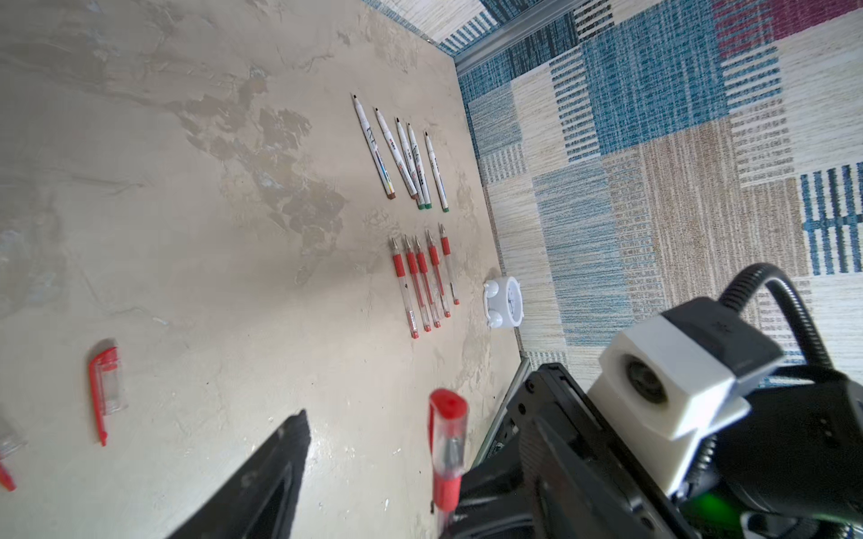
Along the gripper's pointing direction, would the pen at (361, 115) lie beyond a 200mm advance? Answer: Yes.
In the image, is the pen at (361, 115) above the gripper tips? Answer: Yes.
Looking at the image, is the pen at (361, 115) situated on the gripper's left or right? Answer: Left.
